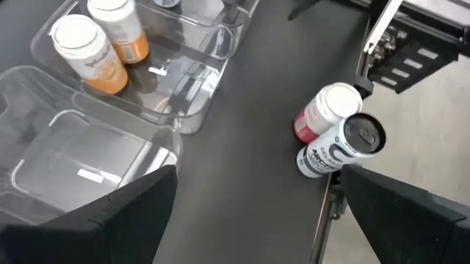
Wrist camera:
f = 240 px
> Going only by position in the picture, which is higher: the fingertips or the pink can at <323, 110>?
The pink can at <323, 110> is higher in the picture.
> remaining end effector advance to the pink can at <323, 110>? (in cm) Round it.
The pink can at <323, 110> is 24 centimeters ahead.
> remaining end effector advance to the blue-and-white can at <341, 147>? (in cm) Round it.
The blue-and-white can at <341, 147> is 18 centimeters ahead.
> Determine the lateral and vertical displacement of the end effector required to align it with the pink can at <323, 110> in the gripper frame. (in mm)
It's 113 millimeters right and 28 millimeters down in the gripper's frame.
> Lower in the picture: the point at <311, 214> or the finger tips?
The point at <311, 214> is lower in the picture.
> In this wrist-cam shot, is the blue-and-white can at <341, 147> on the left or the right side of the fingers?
From what I can see, right.
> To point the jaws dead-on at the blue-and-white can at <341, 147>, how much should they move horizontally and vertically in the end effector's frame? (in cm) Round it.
Go 12 centimeters right and 6 centimeters down.
